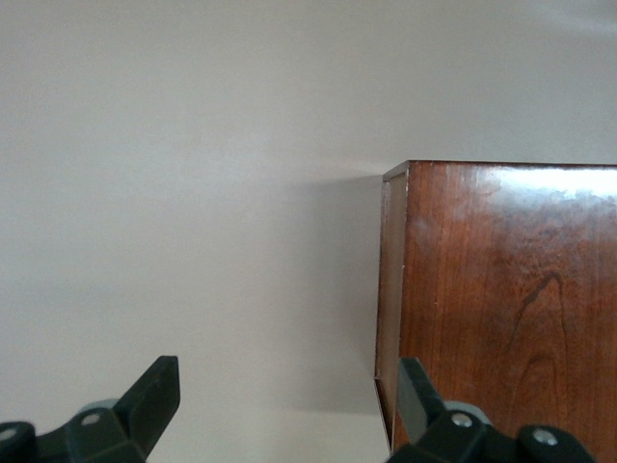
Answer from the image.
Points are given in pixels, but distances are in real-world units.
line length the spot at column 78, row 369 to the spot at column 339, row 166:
58 centimetres.
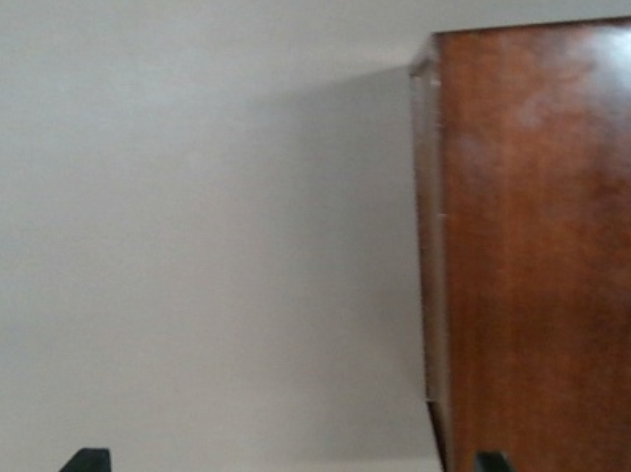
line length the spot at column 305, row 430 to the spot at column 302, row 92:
35 centimetres.
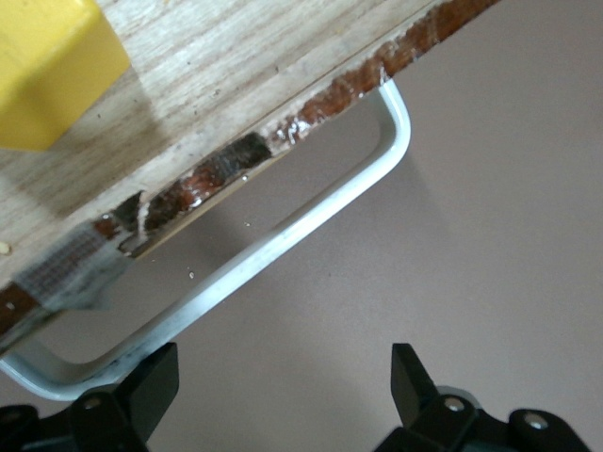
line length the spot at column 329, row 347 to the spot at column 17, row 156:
23 centimetres.
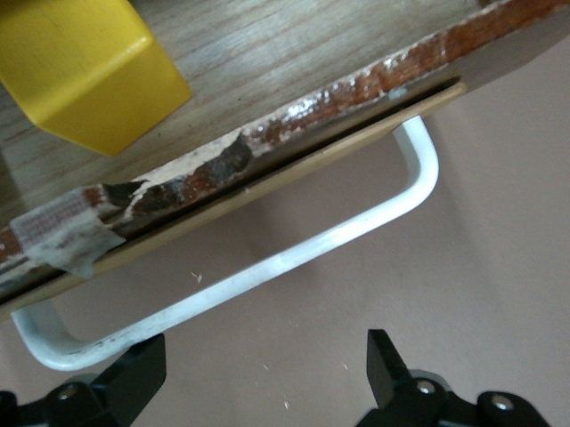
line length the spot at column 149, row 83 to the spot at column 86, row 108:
3 centimetres.
